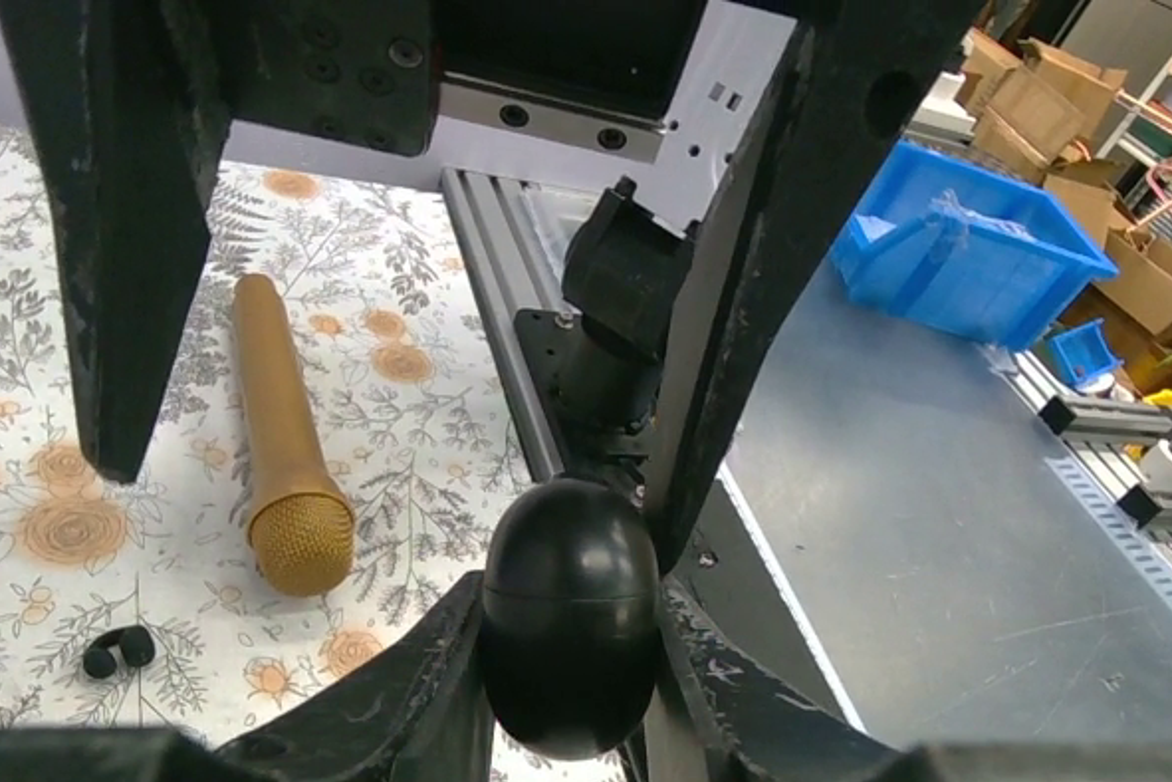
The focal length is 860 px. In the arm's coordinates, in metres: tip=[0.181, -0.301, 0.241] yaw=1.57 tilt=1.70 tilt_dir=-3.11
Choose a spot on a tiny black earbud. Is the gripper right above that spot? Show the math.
Tiny black earbud: at (129, 636)
Where the gripper would land: below the image
Gap right in the image ≈ -0.128 m
Gap up in the image ≈ 0.118 m
Image right, in the arm's axes = (cos(yaw), sin(yaw)) = (cos(1.57), sin(1.57)) = (0.001, 1.000)
Image up, in the arm's axes = (-sin(yaw), cos(yaw)) = (-1.000, 0.001)
Move = gap right × image right + gap up × image up = -0.128 × (0.001, 1.000) + 0.118 × (-1.000, 0.001) = (-0.118, -0.128) m
New position = tip + move = (0.181, -0.301) + (-0.118, -0.128) = (0.063, -0.429) m
Length of the move = √((-0.118)² + (-0.128)²) = 0.174 m
Lined up (within 0.02 m)? 0.174 ≥ 0.02, so no
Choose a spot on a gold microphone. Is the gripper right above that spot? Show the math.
Gold microphone: at (300, 507)
Where the gripper would land: below the image
Gap right in the image ≈ -0.075 m
Gap up in the image ≈ 0.176 m
Image right, in the arm's axes = (cos(yaw), sin(yaw)) = (cos(1.57), sin(1.57)) = (0.001, 1.000)
Image up, in the arm's axes = (-sin(yaw), cos(yaw)) = (-1.000, 0.001)
Move = gap right × image right + gap up × image up = -0.075 × (0.001, 1.000) + 0.176 × (-1.000, 0.001) = (-0.176, -0.075) m
New position = tip + move = (0.181, -0.301) + (-0.176, -0.075) = (0.005, -0.376) m
Length of the move = √((-0.176)² + (-0.075)²) = 0.191 m
Lined up (within 0.02 m)? 0.191 ≥ 0.02, so no
